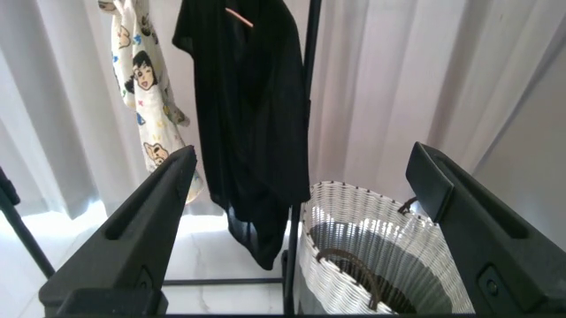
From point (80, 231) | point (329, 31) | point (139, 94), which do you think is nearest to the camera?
point (139, 94)

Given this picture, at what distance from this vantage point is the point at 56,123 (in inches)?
41.39

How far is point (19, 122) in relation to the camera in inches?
39.80

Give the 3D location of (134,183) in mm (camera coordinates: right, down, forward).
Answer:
(-631, 104, 1242)

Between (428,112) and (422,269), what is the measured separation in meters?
0.53

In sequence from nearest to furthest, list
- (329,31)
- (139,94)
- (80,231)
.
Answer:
(139,94)
(329,31)
(80,231)

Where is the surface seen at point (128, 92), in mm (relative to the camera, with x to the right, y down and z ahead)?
(-289, -128, 545)

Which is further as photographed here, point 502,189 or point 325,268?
point 502,189

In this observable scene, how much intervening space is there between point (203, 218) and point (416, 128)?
0.95 metres

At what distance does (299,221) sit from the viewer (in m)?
0.74

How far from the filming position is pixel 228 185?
0.67 m

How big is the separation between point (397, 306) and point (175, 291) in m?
0.75

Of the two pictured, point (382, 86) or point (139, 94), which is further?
point (382, 86)

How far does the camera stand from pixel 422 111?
1010 millimetres

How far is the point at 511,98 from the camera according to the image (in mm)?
1084

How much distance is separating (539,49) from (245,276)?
133.1 centimetres

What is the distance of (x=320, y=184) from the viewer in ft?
2.83

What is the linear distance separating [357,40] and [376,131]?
1.097 feet

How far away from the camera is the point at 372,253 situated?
3.077 feet

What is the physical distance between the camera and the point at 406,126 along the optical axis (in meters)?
1.04

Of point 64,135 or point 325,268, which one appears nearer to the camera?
point 325,268

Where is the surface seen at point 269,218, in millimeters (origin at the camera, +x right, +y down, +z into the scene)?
(-26, 140, 682)

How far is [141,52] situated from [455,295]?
887mm
